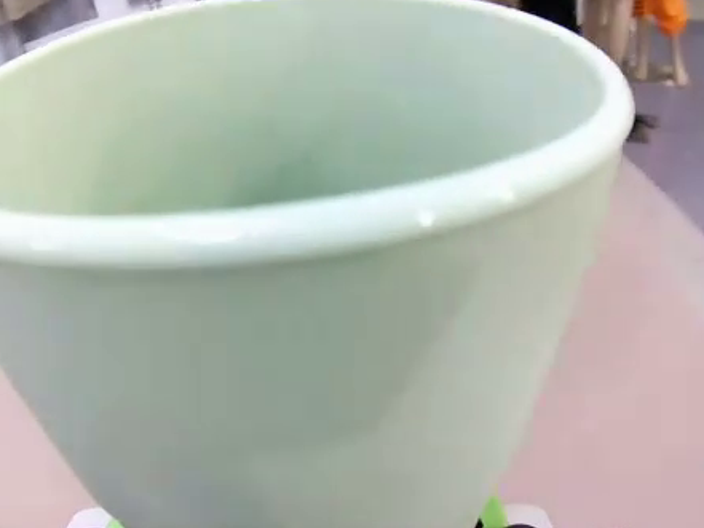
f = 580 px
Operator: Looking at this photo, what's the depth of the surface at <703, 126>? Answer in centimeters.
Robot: 212.9 centimeters
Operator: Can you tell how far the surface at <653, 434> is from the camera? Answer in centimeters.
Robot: 31.9 centimeters
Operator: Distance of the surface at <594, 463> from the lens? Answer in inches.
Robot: 12.3 inches
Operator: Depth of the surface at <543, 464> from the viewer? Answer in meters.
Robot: 0.319 meters
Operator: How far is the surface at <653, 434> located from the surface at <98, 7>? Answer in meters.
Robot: 3.951 meters
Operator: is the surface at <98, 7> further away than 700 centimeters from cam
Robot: No
